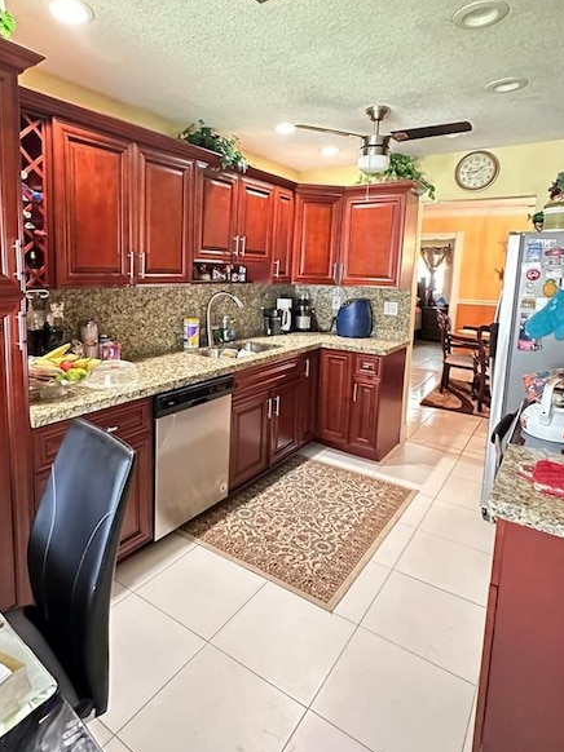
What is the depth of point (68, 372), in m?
1.938
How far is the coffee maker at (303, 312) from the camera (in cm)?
415.2
